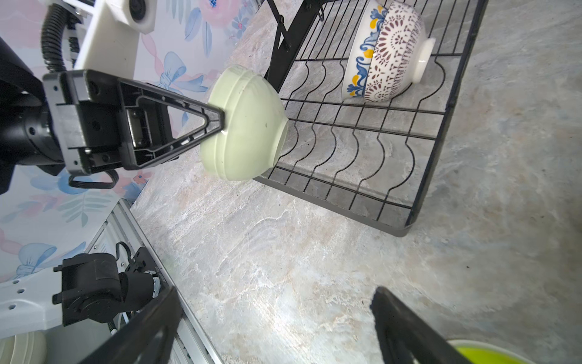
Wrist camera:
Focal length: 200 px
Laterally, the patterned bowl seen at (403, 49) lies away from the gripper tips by 5.9 inches right.
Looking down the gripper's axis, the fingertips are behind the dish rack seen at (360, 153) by 9.4 inches.
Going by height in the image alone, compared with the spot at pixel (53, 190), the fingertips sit lower.
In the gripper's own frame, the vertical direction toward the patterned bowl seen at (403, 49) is up.
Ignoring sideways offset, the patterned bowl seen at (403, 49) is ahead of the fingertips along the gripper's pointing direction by 9.0 inches.
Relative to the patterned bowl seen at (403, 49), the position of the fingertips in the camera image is lower.
